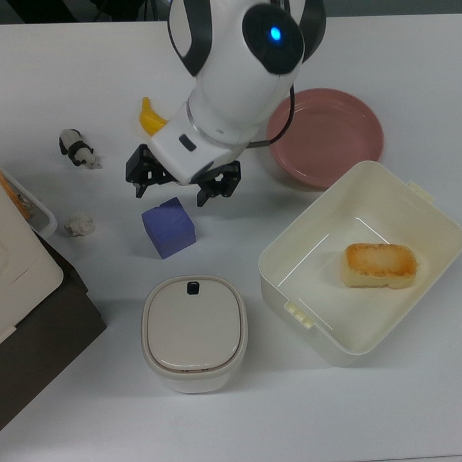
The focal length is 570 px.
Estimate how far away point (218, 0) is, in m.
0.572
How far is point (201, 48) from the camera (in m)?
0.581
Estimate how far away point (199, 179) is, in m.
0.716
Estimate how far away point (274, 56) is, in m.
0.538
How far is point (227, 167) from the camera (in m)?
0.768
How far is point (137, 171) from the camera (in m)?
0.739
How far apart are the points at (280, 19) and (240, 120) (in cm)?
10.6
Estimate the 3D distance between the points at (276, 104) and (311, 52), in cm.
11.4
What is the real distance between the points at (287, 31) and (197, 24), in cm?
9.3
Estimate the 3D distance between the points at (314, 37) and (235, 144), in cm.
15.1
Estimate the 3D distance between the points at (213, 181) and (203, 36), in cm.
26.8
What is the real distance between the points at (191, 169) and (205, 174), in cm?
8.0
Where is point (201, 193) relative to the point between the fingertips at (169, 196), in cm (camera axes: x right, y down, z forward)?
4.6, -0.4, 0.4
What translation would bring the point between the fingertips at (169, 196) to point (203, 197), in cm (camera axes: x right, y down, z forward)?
4.9, 0.3, -0.2
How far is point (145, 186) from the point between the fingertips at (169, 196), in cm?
6.2
